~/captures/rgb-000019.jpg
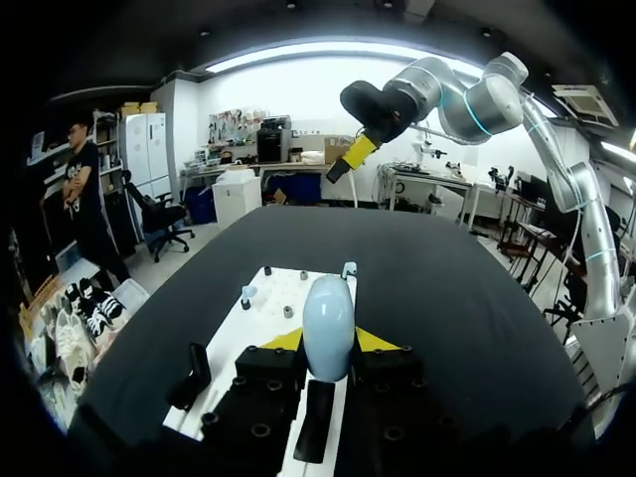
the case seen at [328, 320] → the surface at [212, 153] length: 3.85 meters
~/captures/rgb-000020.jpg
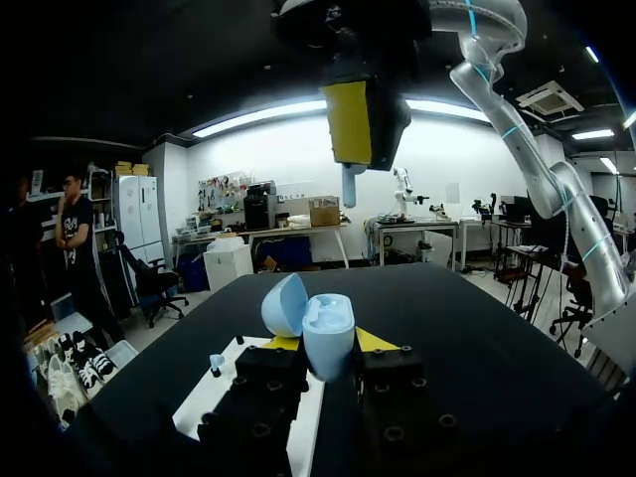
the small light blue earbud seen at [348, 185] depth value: 0.11 meters
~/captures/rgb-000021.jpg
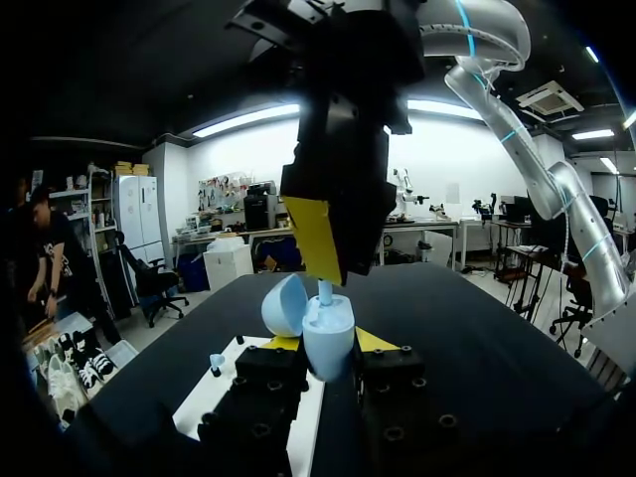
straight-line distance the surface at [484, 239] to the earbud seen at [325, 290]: 3.85 meters
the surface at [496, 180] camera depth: 2.63 meters
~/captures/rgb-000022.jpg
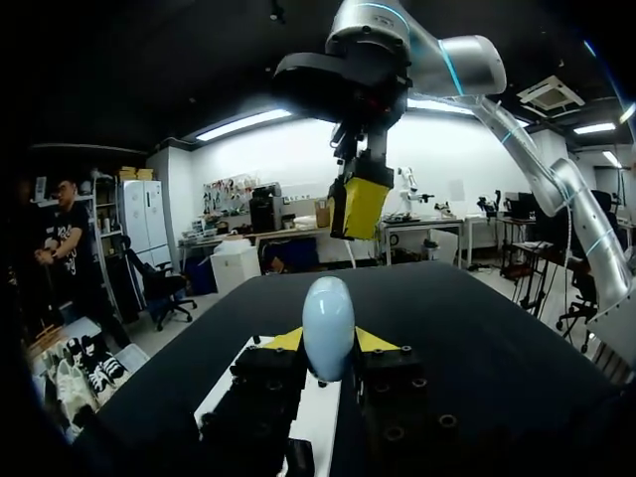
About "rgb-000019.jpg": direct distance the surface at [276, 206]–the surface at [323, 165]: 1.78 meters
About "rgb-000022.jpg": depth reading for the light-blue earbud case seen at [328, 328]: 0.08 meters
